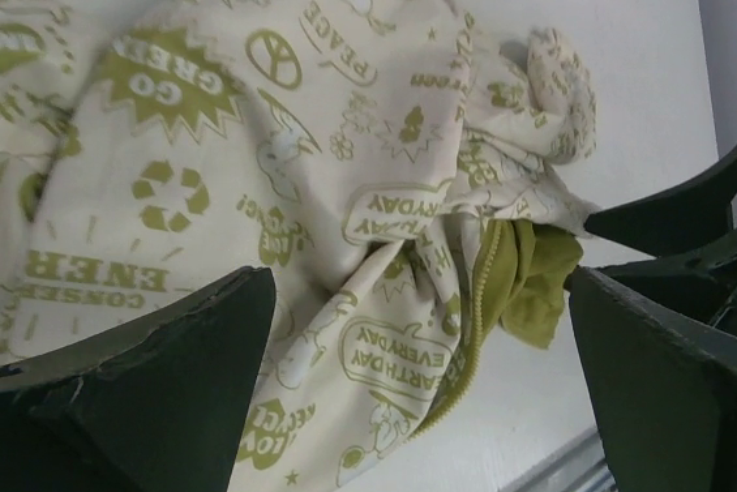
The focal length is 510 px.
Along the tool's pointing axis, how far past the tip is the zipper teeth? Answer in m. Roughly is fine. 0.07 meters.
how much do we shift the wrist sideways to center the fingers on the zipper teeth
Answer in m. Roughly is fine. Right: 0.03 meters.
